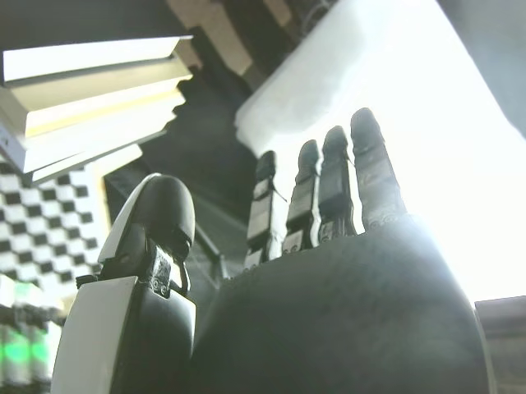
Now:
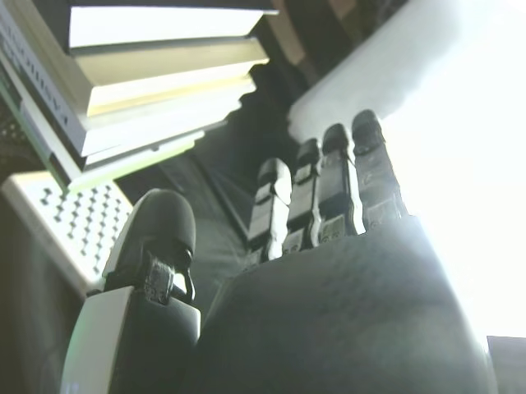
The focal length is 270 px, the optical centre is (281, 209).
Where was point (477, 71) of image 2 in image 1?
[388, 72]
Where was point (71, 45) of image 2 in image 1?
[6, 79]
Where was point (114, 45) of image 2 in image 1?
[45, 75]
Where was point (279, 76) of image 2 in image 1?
[224, 85]
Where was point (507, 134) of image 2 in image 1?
[421, 124]
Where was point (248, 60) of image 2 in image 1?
[173, 77]
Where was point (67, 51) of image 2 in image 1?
[3, 84]
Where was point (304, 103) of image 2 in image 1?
[247, 109]
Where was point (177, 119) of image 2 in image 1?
[112, 133]
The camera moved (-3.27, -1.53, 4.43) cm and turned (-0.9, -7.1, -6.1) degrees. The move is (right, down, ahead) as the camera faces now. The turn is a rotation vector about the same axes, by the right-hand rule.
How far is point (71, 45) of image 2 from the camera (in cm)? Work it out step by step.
Same point in image 1: (6, 79)
Lens distortion: too large to triangulate
Depth by eye ≈ 14.5 cm
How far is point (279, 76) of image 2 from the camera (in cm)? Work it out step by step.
Same point in image 1: (224, 85)
Lens distortion: small
With the camera's turn undone = (224, 85) rotated by (0.9, 7.1, 6.1) degrees = (271, 78)
Shift in x = 271 - 279 = -8 px, too small to triangulate
Depth by eye ≈ 104.9 cm
